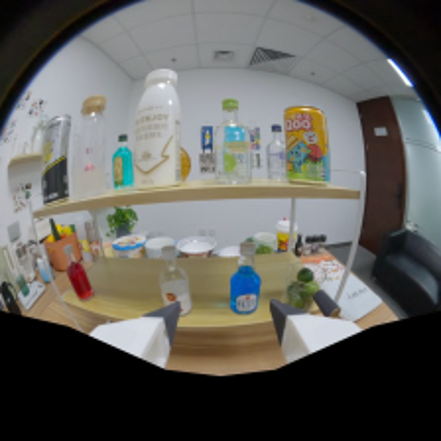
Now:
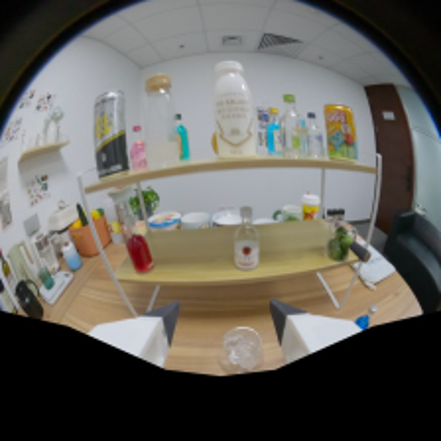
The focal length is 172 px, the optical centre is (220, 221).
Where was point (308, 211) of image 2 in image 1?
[282, 239]
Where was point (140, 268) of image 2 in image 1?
[80, 296]
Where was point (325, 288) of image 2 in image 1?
hidden
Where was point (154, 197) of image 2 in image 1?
[132, 217]
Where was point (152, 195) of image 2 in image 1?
[131, 215]
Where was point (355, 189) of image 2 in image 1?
[342, 211]
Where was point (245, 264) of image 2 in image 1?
hidden
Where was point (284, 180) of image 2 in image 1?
[267, 203]
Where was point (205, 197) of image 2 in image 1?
[186, 219]
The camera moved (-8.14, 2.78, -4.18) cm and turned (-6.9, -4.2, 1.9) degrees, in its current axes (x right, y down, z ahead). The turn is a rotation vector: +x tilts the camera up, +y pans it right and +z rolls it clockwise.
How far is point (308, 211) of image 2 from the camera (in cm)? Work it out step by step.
In image 1: (282, 239)
Lens distortion: too large to triangulate
Estimated depth ~ 67.0 cm
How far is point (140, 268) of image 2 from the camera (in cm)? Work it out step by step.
In image 1: (80, 296)
Lens distortion: too large to triangulate
Estimated depth ~ 27.1 cm
